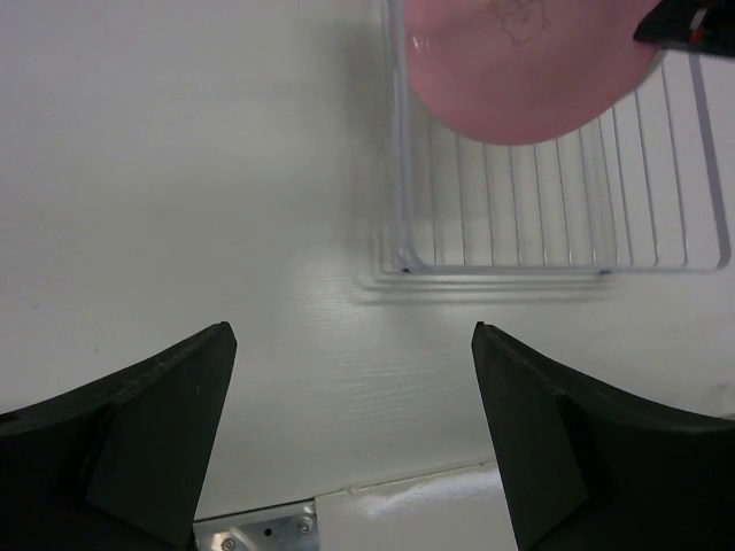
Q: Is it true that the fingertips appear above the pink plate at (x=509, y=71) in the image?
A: No.
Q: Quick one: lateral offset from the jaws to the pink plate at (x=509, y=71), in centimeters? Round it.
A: Right by 11 centimeters.
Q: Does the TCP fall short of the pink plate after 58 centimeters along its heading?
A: No.
